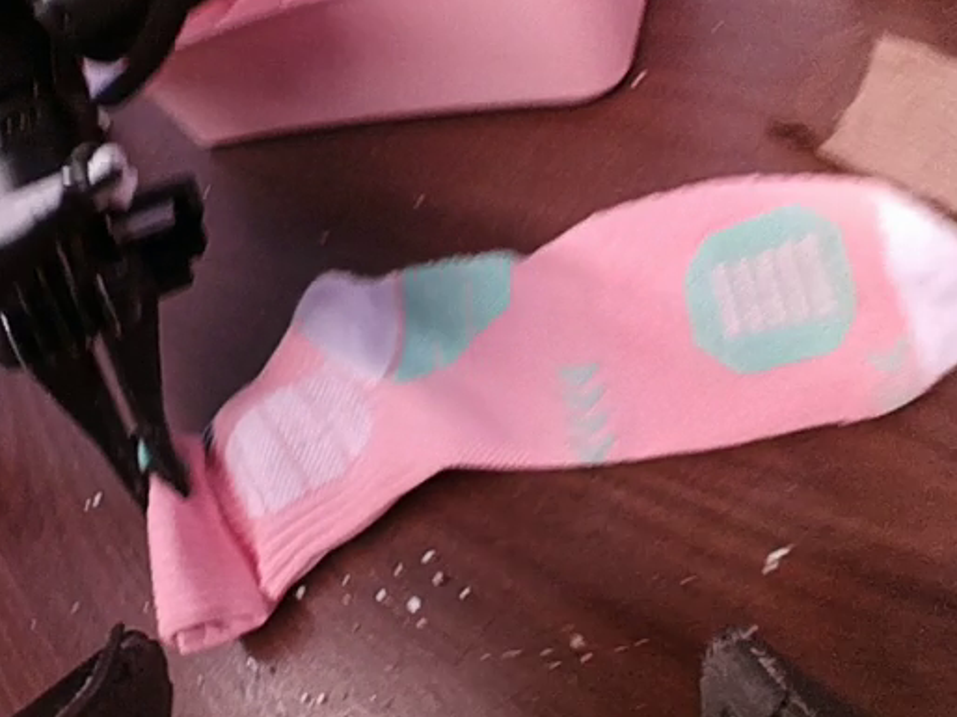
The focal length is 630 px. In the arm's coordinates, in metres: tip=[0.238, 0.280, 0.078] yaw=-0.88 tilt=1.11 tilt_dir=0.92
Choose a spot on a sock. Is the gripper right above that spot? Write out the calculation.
Sock: pixel (725, 311)
Going straight down, the gripper lands at: (547, 697)
Gap right in the picture ≈ 0.067 m
Gap up in the picture ≈ 0.092 m
Picture right, in the arm's axes = (cos(yaw), sin(yaw)) = (cos(-0.88), sin(-0.88)) = (0.637, -0.771)
Picture up, in the arm's axes = (-sin(yaw), cos(yaw)) = (0.771, 0.637)
Move = gap right × picture right + gap up × picture up = 0.067 × (0.637, -0.771) + 0.092 × (0.771, 0.637) = (0.114, 0.007) m
Goal = tip + move = (0.238, 0.280) + (0.114, 0.007) = (0.352, 0.287) m
Length of the move = √(0.114² + 0.007²) = 0.114 m
Lined up (within 0.02 m)? 0.114 ≥ 0.02, so no
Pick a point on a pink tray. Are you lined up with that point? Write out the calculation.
Pink tray: pixel (382, 6)
Going straight down, the gripper lands at: (547, 697)
Gap right in the picture ≈ -0.016 m
Gap up in the picture ≈ 0.243 m
Picture right, in the arm's axes = (cos(yaw), sin(yaw)) = (cos(-0.88), sin(-0.88)) = (0.637, -0.771)
Picture up, in the arm's axes = (-sin(yaw), cos(yaw)) = (0.771, 0.637)
Move = gap right × picture right + gap up × picture up = -0.016 × (0.637, -0.771) + 0.243 × (0.771, 0.637) = (0.177, 0.167) m
Goal = tip + move = (0.238, 0.280) + (0.177, 0.167) = (0.415, 0.447) m
Length of the move = √(0.177² + 0.167²) = 0.243 m
Lined up (within 0.02 m)? 0.243 ≥ 0.02, so no
